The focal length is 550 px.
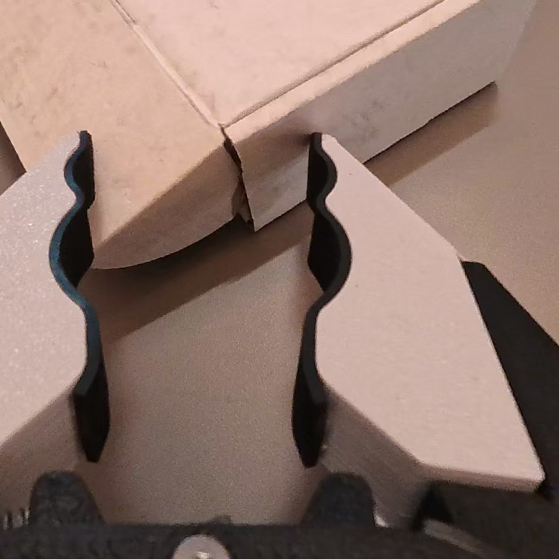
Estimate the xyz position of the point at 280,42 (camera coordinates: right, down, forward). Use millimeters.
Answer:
(0, -63, 141)

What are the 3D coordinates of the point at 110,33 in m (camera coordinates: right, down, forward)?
(-0.050, -0.072, 0.149)

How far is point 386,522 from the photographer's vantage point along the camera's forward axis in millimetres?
77

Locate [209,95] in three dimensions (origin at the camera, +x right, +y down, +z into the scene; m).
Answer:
(-0.018, -0.048, 0.136)

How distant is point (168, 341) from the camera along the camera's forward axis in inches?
6.78

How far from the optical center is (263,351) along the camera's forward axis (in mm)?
170

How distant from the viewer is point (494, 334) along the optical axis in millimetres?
85

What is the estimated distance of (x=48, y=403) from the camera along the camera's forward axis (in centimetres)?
6.8

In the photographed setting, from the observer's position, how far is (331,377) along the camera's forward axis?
76 mm

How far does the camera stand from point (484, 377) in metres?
0.079

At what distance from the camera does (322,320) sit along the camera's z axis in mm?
83

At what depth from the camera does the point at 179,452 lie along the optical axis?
0.161 meters
